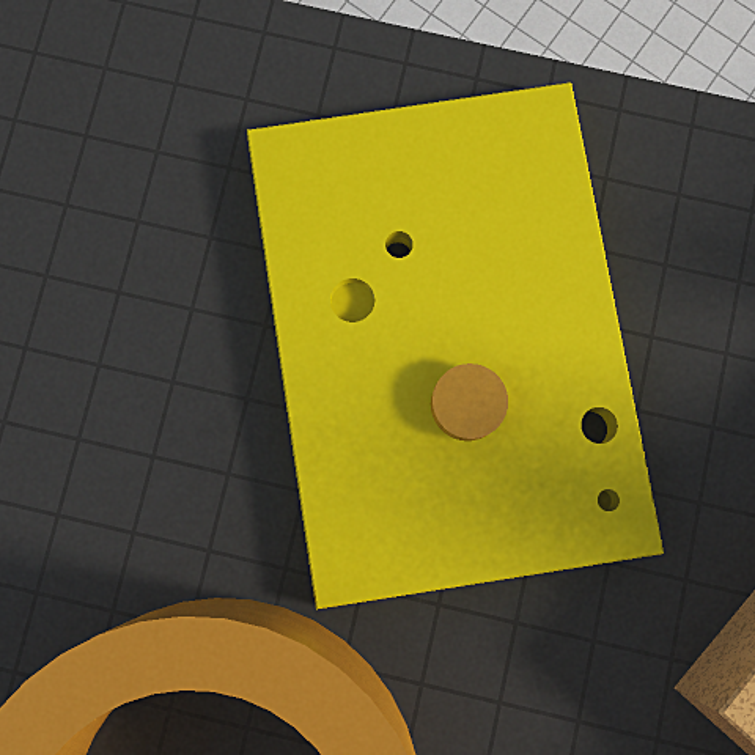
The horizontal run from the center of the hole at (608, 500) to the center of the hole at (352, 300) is 87 mm.
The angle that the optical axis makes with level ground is 82°.
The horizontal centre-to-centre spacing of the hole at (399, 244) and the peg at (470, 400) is 48 mm.
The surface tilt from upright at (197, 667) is 90°.
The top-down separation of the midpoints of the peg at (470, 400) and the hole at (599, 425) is 36 mm.
